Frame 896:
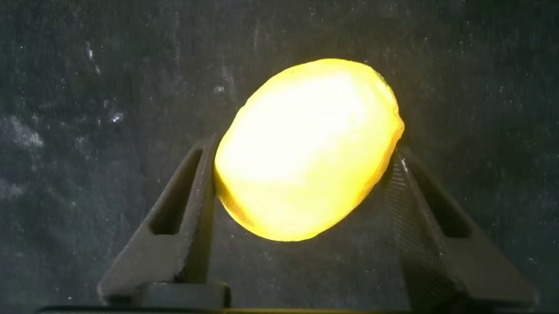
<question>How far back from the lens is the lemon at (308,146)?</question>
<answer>3.7 inches</answer>
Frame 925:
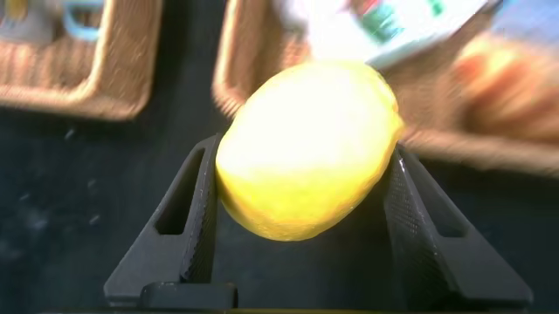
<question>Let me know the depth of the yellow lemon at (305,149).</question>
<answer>3.8 inches</answer>
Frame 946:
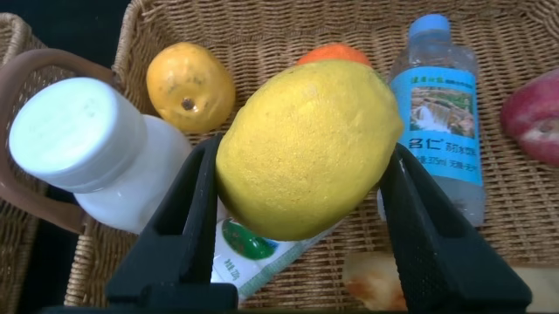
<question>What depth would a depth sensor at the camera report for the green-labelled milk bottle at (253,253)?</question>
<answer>6.8 inches</answer>
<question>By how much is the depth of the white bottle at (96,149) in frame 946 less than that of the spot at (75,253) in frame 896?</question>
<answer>3.9 inches</answer>
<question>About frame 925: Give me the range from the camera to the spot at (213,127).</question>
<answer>10.6 inches</answer>
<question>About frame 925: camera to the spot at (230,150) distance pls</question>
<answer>4.2 inches</answer>
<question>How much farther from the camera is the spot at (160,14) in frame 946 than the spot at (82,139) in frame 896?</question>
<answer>4.0 inches</answer>
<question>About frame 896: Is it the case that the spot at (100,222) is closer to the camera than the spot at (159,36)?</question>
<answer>no</answer>
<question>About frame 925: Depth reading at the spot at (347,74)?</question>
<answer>4.1 inches</answer>
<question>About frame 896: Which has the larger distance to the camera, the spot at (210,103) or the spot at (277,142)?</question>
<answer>the spot at (210,103)</answer>
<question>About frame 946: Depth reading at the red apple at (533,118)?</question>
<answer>7.9 inches</answer>
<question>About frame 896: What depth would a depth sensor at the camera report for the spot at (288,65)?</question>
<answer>5.3 inches</answer>
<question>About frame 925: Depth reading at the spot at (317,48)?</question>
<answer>8.4 inches</answer>
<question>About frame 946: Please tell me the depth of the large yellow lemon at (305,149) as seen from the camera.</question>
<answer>3.8 inches</answer>
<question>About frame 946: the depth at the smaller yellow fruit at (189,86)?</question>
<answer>8.4 inches</answer>
